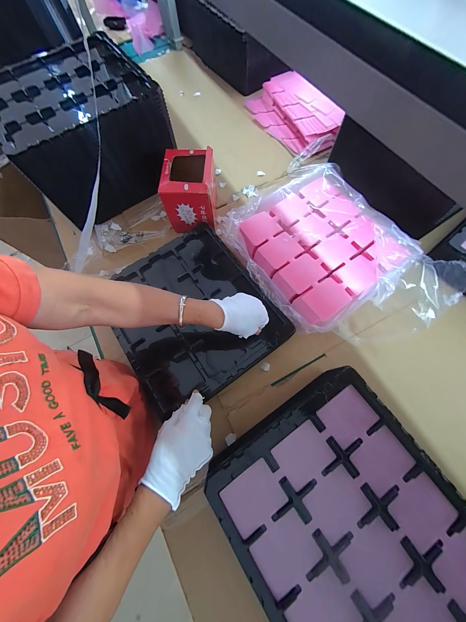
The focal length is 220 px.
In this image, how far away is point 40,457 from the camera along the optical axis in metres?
0.18

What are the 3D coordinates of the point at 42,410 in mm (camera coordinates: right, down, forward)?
(-176, 92, 204)

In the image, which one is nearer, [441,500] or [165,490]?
[165,490]

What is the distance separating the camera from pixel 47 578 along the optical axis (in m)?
0.16

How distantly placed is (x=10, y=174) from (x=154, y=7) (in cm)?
103.7

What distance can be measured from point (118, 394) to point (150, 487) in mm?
134

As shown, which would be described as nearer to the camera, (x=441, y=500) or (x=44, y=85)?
(x=441, y=500)

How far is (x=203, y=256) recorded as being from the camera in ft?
1.88

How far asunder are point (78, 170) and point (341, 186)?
2.118 feet

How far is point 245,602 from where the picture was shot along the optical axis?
39.4 centimetres

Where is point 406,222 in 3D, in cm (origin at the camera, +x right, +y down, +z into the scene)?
(46.7, -23.8, 59.3)

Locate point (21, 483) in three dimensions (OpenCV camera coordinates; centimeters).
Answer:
(-15.5, 12.6, 16.1)

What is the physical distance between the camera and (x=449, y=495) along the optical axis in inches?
13.63

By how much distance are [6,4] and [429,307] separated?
1.39m

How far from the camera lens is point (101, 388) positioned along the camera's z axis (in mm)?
339

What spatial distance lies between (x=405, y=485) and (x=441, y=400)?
227 mm

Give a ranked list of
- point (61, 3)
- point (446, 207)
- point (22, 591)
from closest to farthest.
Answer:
point (22, 591)
point (446, 207)
point (61, 3)

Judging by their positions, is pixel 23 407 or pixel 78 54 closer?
pixel 23 407

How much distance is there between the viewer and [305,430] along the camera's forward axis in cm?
38.9

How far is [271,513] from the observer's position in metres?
0.35

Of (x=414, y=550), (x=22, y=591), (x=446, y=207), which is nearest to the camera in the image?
(x=22, y=591)

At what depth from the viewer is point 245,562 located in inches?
12.65

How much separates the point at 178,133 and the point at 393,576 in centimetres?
132.5
